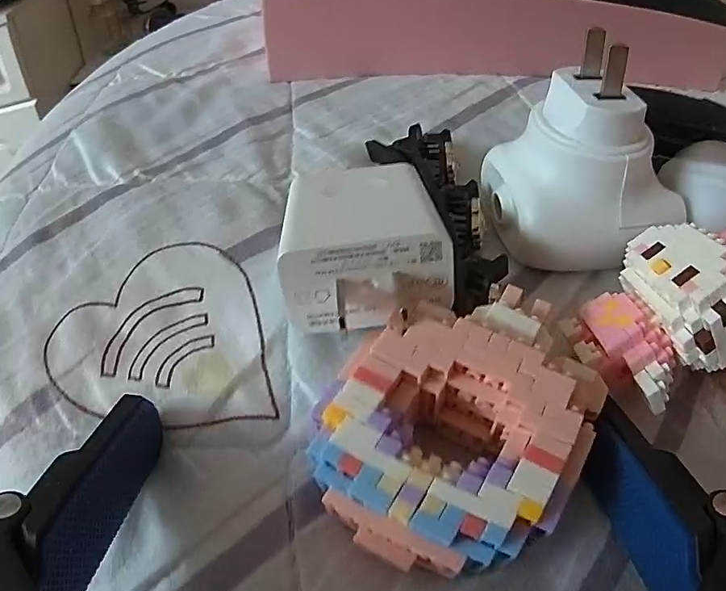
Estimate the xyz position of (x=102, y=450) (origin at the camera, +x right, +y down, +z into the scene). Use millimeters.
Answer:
(-50, 31, 85)

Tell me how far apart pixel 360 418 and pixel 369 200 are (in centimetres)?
5.6

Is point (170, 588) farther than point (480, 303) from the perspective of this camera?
No

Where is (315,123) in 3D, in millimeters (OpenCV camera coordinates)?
(-20, -70, 195)

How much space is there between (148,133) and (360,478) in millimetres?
174

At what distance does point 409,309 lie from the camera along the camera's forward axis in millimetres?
107

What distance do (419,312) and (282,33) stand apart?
0.169 metres

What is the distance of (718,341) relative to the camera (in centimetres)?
8.7

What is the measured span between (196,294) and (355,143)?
88mm

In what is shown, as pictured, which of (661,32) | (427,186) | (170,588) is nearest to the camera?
(170,588)

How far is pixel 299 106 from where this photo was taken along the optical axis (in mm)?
204

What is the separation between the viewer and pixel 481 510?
0.077 m

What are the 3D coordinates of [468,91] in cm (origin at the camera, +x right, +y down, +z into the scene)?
(5.0, -9.5, 21.5)

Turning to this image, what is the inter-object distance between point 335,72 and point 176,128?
0.084m

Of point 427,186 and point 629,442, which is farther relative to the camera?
point 427,186

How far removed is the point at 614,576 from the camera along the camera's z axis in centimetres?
8.1

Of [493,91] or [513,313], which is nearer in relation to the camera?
[513,313]

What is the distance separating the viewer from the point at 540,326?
0.102 meters

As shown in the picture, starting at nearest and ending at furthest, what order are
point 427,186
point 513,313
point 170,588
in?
point 170,588 < point 513,313 < point 427,186

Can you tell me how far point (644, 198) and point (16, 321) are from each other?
0.618 feet

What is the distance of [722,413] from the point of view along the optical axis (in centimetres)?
10.5

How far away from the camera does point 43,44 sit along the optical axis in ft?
2.507

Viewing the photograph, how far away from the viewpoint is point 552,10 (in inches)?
8.11
